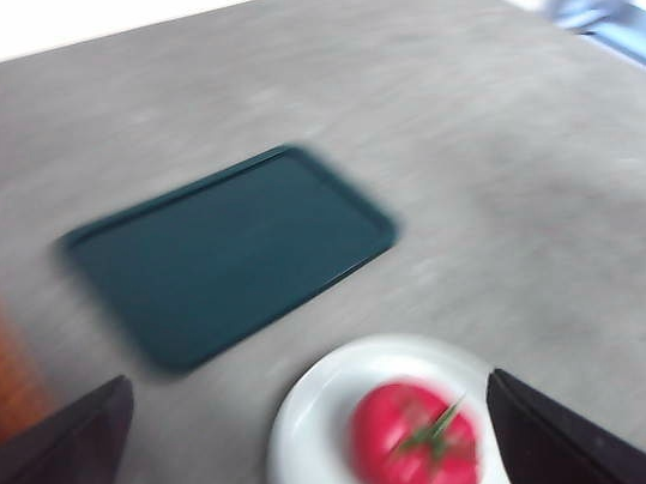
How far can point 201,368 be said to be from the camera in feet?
1.280

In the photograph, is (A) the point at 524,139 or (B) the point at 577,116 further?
(B) the point at 577,116

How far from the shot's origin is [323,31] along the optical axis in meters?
0.783

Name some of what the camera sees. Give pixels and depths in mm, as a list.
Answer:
- tomato (414,445): 319 mm

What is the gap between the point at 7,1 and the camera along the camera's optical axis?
57.4 centimetres

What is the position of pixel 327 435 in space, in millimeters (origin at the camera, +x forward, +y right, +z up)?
(369, 3, -133)

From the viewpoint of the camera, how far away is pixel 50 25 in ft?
2.040

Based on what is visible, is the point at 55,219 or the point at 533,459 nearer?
the point at 533,459

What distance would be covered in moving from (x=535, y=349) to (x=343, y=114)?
0.343 metres

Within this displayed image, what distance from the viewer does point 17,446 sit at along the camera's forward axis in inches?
3.48

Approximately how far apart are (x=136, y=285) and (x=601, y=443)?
1.269ft

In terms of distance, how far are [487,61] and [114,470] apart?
0.807 meters

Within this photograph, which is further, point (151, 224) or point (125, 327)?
point (151, 224)

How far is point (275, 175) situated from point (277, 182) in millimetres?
11

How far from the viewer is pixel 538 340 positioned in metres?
0.462

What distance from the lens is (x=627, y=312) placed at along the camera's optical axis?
0.503 meters

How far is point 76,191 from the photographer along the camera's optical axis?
1.605 feet

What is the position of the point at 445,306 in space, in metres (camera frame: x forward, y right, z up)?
(0.470, 0.105, -0.055)
